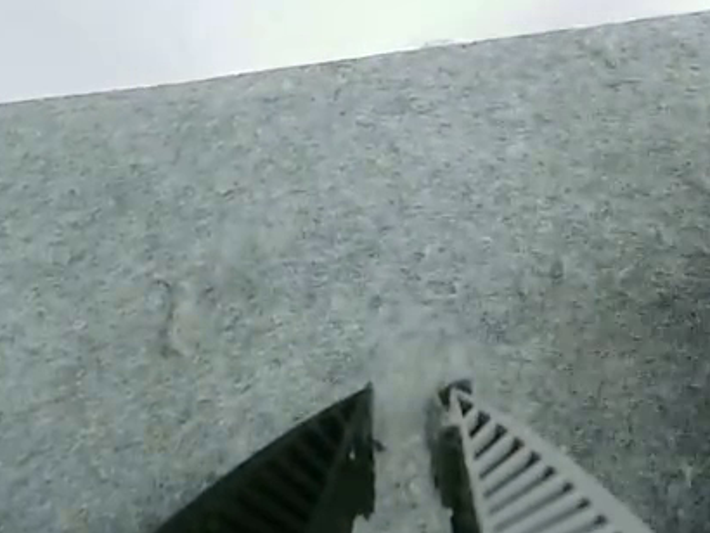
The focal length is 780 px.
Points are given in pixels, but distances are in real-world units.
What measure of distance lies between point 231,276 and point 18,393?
8.6cm

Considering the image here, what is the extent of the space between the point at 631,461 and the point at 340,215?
0.16 m

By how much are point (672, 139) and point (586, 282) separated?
105 mm

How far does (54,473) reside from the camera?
0.832ft

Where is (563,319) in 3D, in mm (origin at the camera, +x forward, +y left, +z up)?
(268, -73, -18)

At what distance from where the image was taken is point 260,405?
260mm

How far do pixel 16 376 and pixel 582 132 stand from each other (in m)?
0.26

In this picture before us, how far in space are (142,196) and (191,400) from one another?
13.5 centimetres

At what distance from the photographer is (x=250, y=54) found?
448 millimetres

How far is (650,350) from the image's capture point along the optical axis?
9.87 inches

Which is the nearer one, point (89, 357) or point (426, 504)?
point (426, 504)

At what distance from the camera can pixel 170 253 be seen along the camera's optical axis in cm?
33.3

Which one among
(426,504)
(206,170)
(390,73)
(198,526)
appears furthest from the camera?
(390,73)

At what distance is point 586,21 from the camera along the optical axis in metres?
0.43

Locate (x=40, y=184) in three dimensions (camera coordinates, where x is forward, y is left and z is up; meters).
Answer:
(0.391, 0.150, 0.039)

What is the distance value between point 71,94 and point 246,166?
0.474ft

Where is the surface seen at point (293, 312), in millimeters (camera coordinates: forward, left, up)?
(293, 23, -17)

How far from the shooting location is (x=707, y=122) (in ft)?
1.14

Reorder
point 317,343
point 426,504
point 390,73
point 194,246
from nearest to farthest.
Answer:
point 426,504, point 317,343, point 194,246, point 390,73

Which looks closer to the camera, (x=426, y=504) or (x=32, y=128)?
(x=426, y=504)

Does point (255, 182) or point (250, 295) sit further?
point (255, 182)

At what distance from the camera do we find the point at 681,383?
238mm

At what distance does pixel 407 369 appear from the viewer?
0.859 feet
